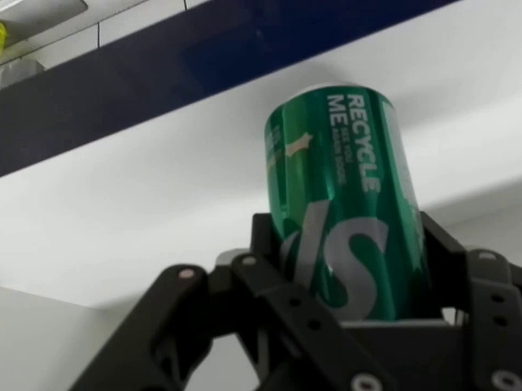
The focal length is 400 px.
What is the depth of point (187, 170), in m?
0.253
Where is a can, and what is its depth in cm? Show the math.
Location: (340, 163)
Opposite edges: (273, 224), (414, 192)
Apparent size = sqrt((414 - 273)^2 + (224 - 192)^2) = 145 px
True size ≈ 5.2 cm
Depth = focal length * true size / apparent size = 400 * 5.2 / 145 = 14.3 cm
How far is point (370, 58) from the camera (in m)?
0.202
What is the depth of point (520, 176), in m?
0.367
